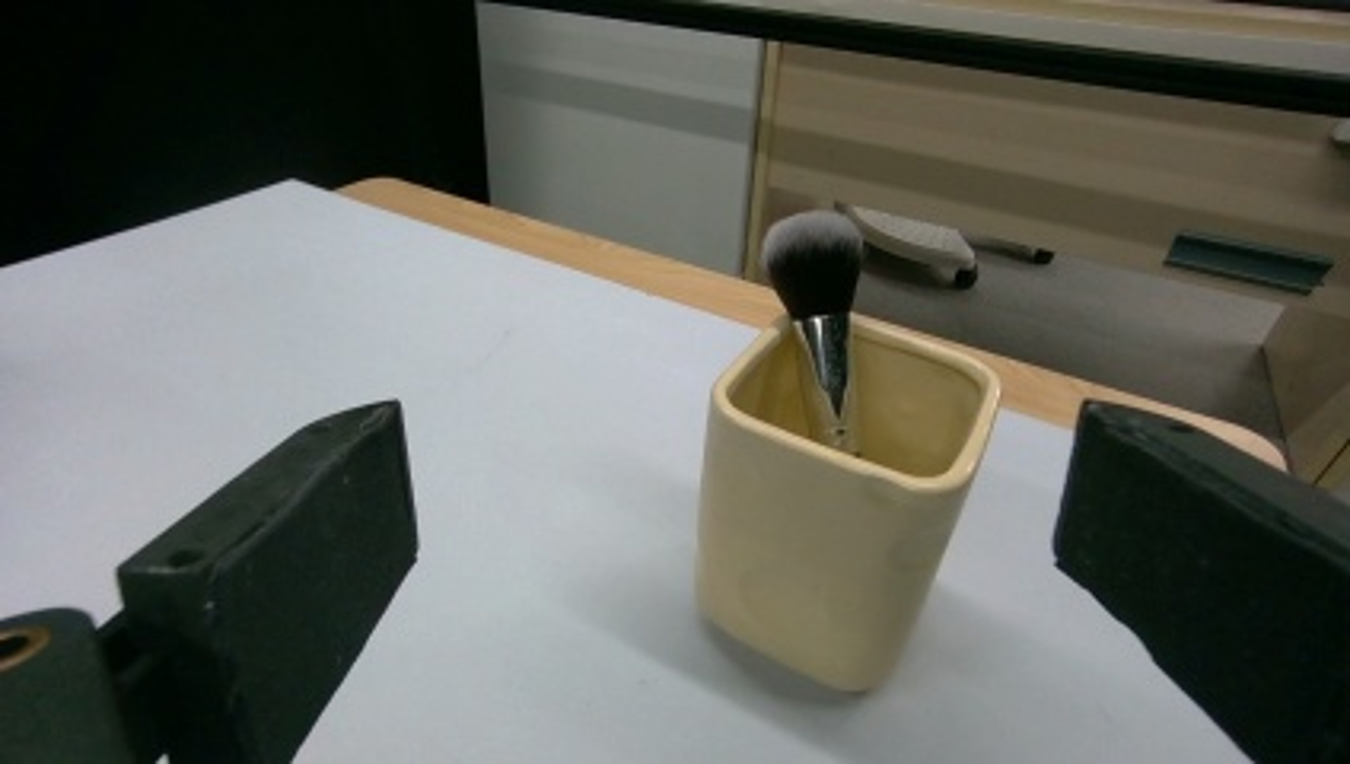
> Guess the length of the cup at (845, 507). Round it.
13 centimeters.
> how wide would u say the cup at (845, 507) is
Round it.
8 centimeters.
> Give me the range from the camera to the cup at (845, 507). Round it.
20 centimeters.
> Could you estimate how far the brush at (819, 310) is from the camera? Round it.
24 centimeters.
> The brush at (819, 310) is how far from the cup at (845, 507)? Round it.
7 centimeters.
